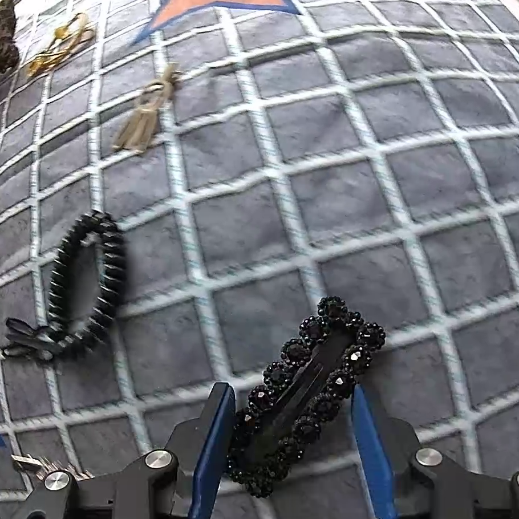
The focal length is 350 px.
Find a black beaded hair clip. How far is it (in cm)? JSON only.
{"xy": [301, 392], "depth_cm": 11.9}
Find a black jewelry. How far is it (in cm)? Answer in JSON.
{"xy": [51, 341], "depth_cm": 13.4}
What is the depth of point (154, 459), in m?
0.074
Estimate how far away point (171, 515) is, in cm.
6.2
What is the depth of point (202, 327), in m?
0.134
